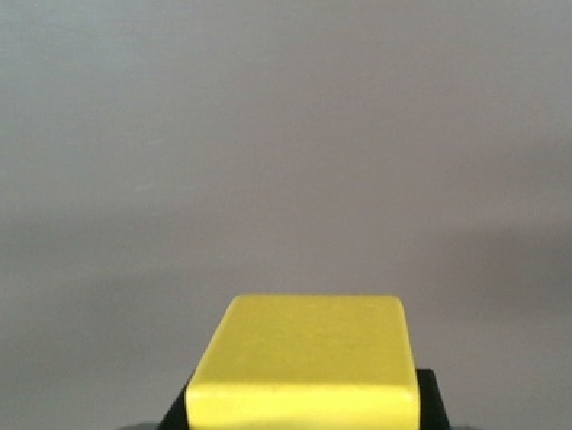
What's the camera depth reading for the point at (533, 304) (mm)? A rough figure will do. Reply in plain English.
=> The depth is 366mm.
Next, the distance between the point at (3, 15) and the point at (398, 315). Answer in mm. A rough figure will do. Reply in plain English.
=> About 332mm, straight-line.
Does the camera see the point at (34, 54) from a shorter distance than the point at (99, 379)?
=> yes
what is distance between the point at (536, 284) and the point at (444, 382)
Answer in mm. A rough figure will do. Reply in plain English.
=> Close to 95mm.
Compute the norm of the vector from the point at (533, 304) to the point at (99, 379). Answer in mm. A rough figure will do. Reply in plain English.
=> About 310mm, straight-line.
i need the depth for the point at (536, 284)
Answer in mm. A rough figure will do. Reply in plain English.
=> The camera is 362mm from the point at (536, 284).
